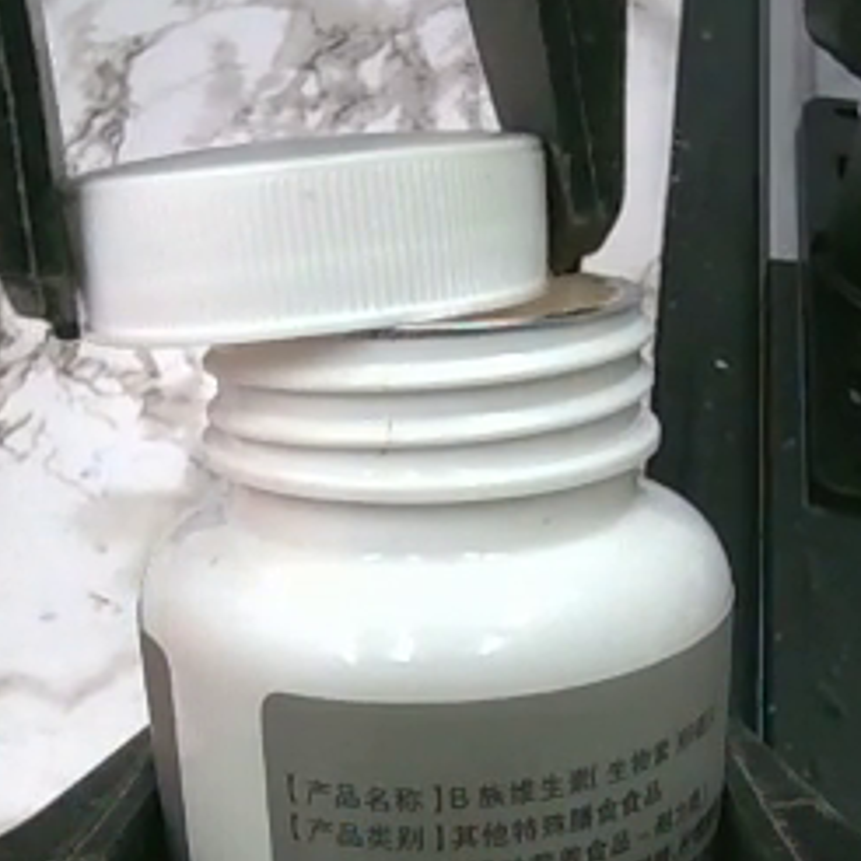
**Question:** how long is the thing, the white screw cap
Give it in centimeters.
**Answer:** About 3.3 cm

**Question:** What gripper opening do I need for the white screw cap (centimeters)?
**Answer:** About 1.3 cm

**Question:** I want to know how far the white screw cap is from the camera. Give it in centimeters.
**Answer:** About 9.2 cm

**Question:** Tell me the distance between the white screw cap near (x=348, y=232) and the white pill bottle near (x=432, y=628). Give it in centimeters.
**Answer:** About 2.8 cm

